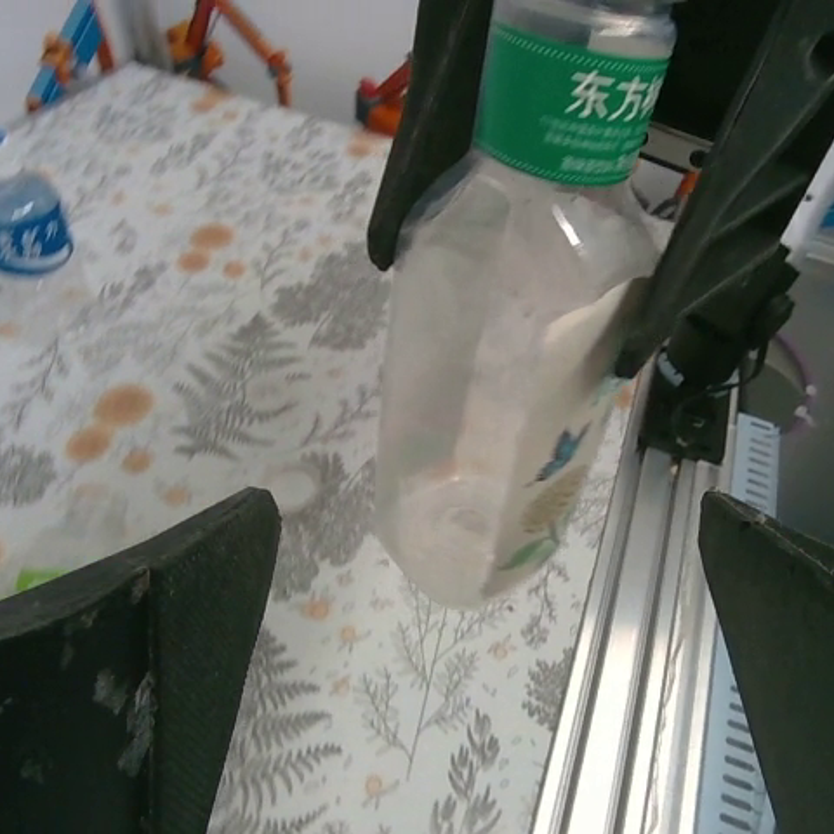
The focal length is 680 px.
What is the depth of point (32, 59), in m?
0.771
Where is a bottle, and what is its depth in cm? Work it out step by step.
Location: (527, 252)
Edge pixels: (398, 258), (627, 322)
Apparent size = sqrt((627 - 398)^2 + (322 - 258)^2) = 238 px
Real size: about 6.0 cm
Depth = focal length * real size / apparent size = 680 * 6.0 / 238 = 17.1 cm
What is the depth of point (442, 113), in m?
0.168
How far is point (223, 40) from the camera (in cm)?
87.3
